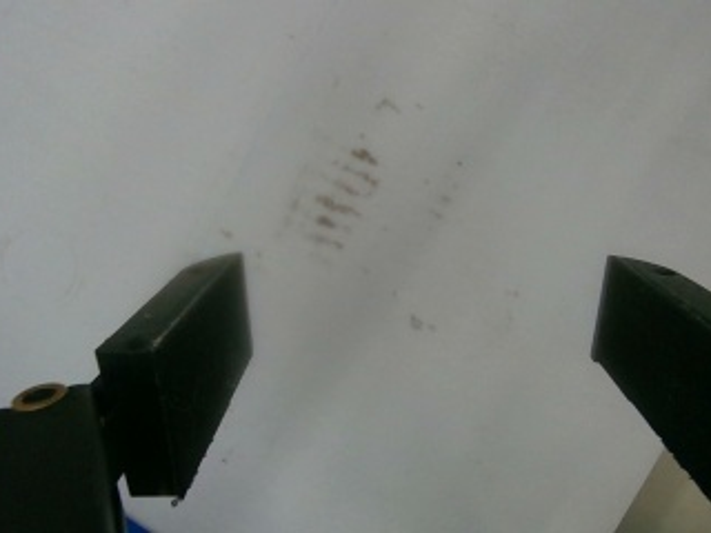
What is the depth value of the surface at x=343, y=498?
28.9 cm
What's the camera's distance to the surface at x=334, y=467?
29.0 cm
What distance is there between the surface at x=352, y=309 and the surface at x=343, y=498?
11.4 cm
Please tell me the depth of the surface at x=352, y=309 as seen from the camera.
28.8 cm
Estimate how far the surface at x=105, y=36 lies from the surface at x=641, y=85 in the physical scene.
32.3 cm
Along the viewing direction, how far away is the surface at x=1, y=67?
31.0 cm
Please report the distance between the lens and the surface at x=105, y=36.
30.3 cm
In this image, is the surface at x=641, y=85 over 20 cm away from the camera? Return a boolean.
True
